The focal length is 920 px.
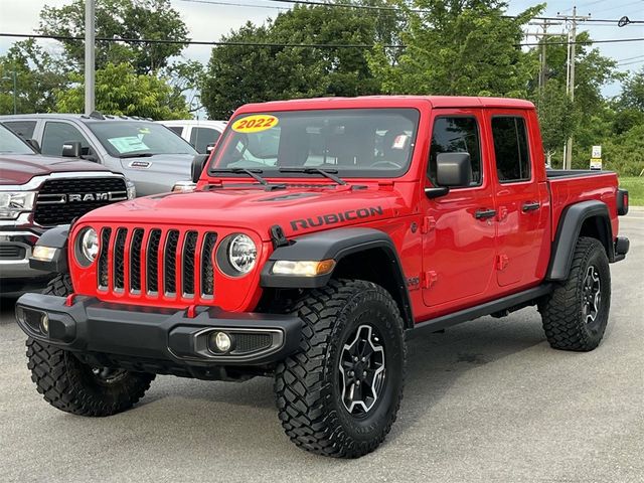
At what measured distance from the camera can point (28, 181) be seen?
27.0 feet

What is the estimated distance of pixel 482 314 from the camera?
19.9 feet

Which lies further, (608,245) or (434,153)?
(608,245)

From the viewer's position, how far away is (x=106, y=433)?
200 inches

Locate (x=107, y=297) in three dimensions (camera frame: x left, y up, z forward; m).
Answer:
(1.10, -0.29, 4.74)

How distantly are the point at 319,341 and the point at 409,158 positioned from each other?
157cm

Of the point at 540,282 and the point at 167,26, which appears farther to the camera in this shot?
the point at 167,26

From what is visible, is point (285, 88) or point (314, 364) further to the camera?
point (285, 88)

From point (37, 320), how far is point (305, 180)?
1786mm

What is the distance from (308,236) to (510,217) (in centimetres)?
220

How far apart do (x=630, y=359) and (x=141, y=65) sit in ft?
223

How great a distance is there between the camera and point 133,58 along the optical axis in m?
63.5

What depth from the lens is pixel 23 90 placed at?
239 feet

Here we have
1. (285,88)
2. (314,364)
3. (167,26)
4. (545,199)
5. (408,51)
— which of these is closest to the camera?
(314,364)

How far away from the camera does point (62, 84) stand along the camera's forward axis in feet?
237

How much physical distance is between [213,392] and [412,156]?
1.97 meters

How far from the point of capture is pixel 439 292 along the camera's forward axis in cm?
558

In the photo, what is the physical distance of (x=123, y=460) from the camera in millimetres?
4621

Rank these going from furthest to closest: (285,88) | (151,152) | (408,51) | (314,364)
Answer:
(285,88)
(408,51)
(151,152)
(314,364)

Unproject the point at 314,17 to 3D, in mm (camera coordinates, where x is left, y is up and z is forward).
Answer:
(530, 15721, 64812)

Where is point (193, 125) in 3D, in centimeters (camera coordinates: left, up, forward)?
(212, 192, 1526)

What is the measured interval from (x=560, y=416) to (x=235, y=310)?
2.18 metres

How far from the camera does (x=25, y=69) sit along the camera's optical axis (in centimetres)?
7581
